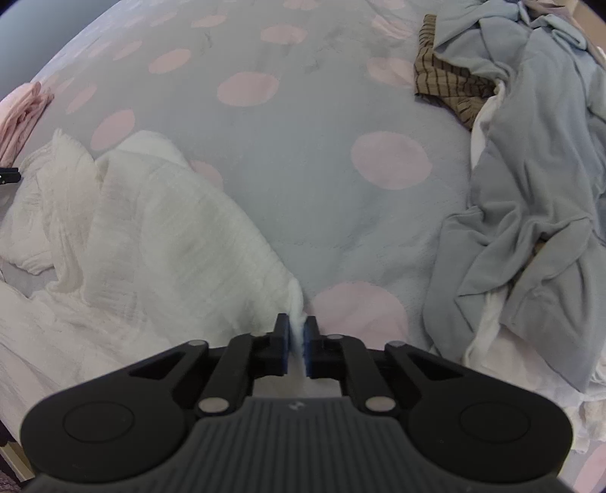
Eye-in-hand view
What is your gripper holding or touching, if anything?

A thin white cloth

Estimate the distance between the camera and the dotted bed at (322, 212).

21.8cm.

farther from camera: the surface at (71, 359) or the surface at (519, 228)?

The surface at (71, 359).

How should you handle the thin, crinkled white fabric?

Grip it gently and lift it slowly so that it doesn't snag or stretch.

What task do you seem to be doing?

I seem to be picking up or sorting laundry spread out on a bed.

